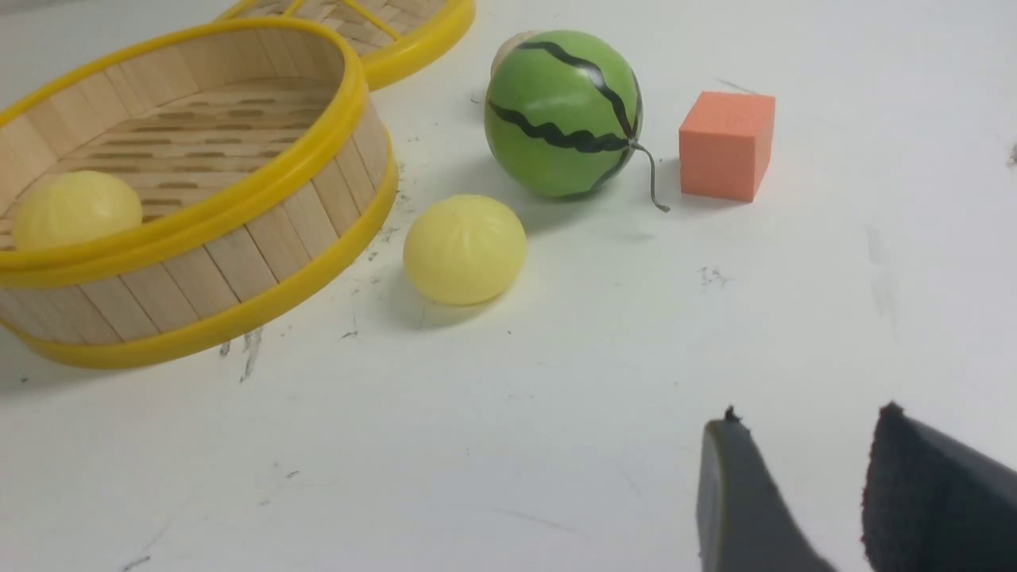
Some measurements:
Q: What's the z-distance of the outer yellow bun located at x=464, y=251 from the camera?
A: roughly 30.9 cm
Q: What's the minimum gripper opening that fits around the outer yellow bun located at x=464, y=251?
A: roughly 5.4 cm
